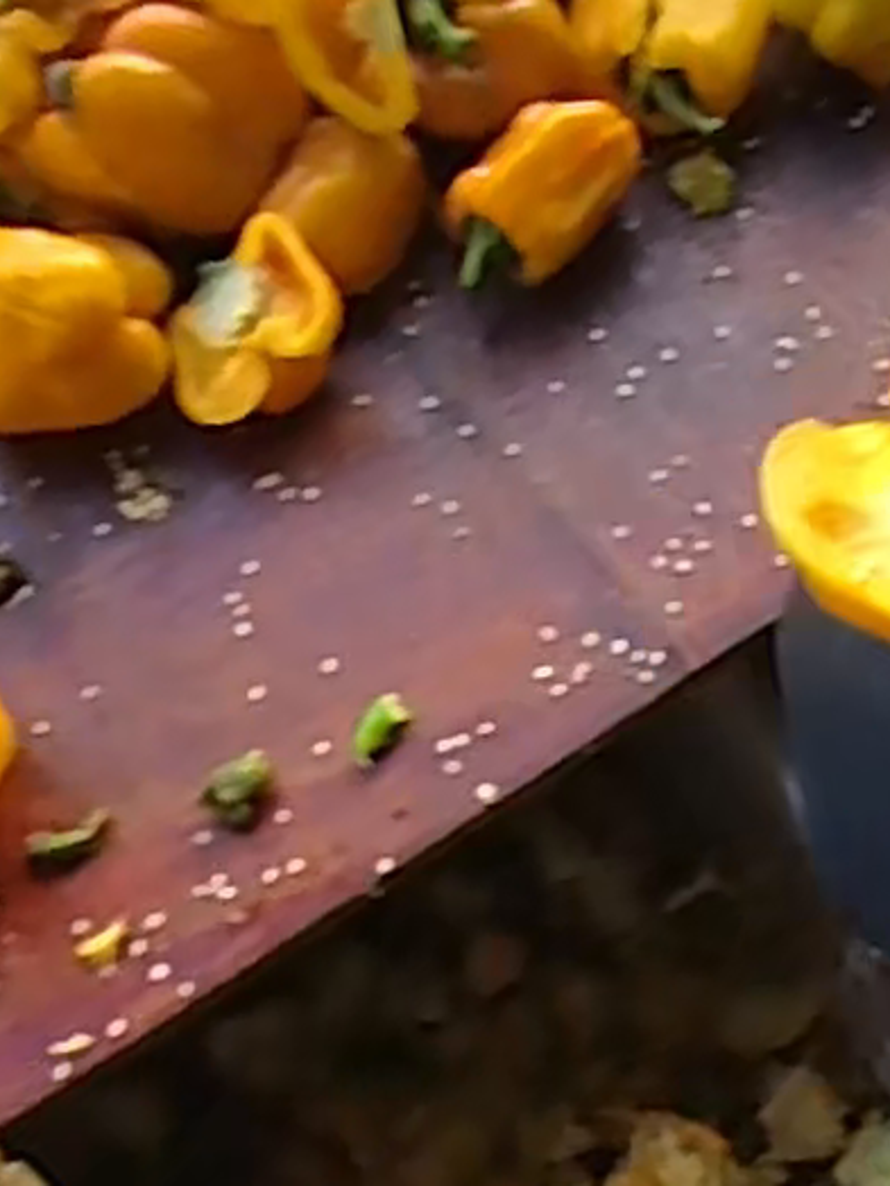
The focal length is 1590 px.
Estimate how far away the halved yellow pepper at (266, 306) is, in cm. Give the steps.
Edges: (262, 212), (262, 413)
True size ≈ 7.2 cm
Size in the image = 413 − 212 = 201 px
Distance from the camera = focal length × true size ÷ size in the image = 1590 × 7.2 ÷ 201 = 57.0 cm
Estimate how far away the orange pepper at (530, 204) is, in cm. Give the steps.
Edges: (625, 114), (460, 284)
True size ≈ 8.9 cm
Size in the image = √((625 − 460)² + (284 − 114)²) = 237 px
Distance from the camera = focal length × true size ÷ size in the image = 1590 × 8.9 ÷ 237 = 59.7 cm
